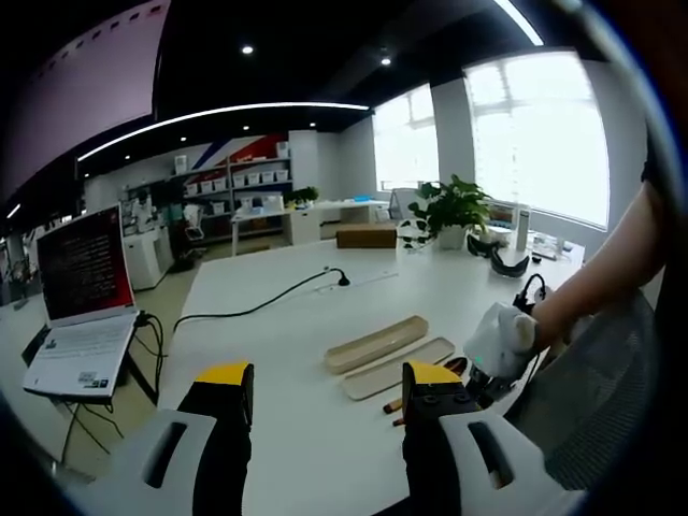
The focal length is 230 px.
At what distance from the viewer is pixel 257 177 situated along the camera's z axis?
204.00 inches

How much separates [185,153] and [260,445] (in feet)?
21.956

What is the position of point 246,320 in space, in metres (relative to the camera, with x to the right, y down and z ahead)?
(-0.239, 0.158, 0.556)

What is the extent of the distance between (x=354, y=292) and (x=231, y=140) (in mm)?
6140

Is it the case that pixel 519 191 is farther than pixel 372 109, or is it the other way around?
pixel 372 109

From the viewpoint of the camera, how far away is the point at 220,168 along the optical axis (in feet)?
16.197

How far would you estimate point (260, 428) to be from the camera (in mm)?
260

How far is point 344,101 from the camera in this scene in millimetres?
4151

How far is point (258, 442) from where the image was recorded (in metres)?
0.235

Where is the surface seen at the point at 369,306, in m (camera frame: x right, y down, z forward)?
(0.088, 0.123, 0.601)

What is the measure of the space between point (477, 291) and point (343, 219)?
398.0cm

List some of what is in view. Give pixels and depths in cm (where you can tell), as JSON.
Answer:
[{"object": "potted plant", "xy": [457, 210], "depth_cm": 96.6}, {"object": "cardboard box", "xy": [366, 234], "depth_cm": 111.5}, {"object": "black cable", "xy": [259, 307]}, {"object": "open laptop", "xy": [81, 296]}, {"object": "case", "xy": [376, 342], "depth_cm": 43.8}]

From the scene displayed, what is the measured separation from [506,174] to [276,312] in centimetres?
296.1

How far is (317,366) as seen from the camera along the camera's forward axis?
0.400 meters

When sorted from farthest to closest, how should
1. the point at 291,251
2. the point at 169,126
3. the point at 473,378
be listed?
1. the point at 169,126
2. the point at 291,251
3. the point at 473,378

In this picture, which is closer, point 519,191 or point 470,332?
point 470,332

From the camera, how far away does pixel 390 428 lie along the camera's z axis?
25.7 cm

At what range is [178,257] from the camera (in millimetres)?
3700
